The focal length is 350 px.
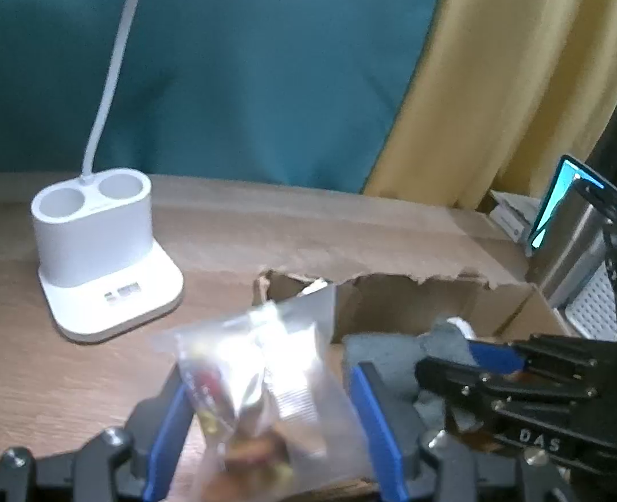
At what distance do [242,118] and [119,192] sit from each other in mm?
176

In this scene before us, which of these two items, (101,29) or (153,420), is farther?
(101,29)

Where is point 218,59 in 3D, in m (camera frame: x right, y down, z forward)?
(-0.083, -0.190, 0.302)

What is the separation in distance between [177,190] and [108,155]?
9.4 centimetres

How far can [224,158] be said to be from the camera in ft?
1.273

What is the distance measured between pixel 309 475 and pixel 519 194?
0.645 m

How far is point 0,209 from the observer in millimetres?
256

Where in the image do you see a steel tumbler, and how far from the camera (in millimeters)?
(567, 250), 345 millimeters

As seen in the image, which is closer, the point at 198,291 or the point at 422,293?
the point at 422,293

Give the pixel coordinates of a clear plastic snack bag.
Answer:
(258, 400)

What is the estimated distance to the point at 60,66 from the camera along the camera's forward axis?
0.250m

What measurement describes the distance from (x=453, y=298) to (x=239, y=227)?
0.684ft

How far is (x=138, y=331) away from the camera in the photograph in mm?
213

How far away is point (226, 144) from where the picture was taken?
0.375 metres

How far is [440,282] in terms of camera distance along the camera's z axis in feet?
0.780

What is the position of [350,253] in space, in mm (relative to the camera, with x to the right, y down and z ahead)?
(43, 2, 357)

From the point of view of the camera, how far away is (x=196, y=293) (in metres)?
0.256

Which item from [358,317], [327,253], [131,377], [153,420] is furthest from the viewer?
[327,253]

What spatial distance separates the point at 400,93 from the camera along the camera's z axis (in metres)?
0.379
